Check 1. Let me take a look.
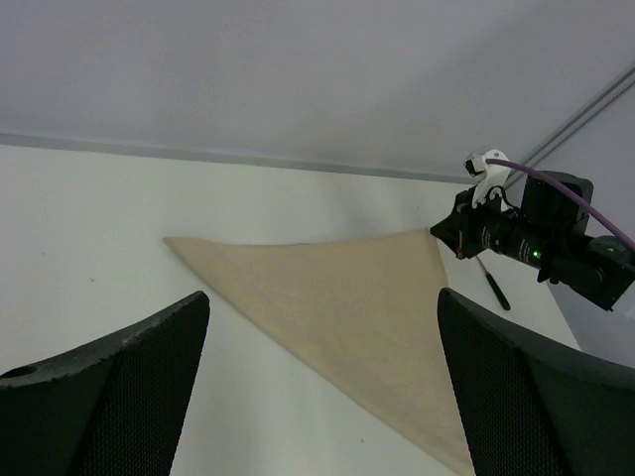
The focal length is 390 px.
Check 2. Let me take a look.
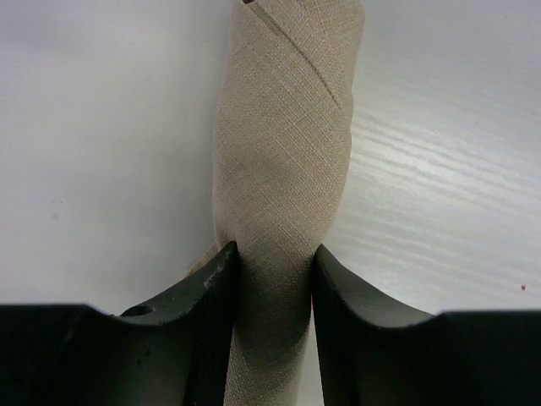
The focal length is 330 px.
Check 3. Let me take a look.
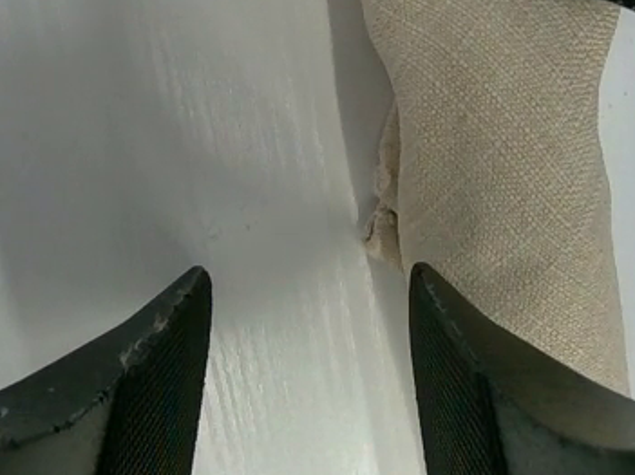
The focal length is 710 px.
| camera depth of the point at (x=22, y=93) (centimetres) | 13 |
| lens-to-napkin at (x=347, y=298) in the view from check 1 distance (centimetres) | 66 |
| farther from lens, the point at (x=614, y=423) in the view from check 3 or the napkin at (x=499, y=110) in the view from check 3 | napkin at (x=499, y=110) in the view from check 3 |
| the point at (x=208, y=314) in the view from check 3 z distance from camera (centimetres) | 15 |
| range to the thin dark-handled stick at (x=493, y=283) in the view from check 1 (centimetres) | 81 |
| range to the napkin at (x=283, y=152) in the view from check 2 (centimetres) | 12 |
